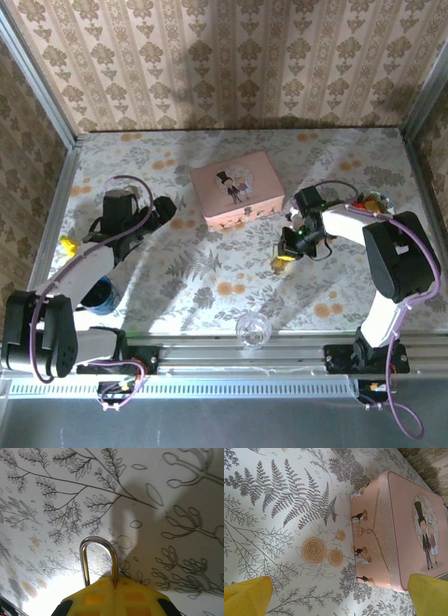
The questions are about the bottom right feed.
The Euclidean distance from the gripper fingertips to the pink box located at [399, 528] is 14 cm.
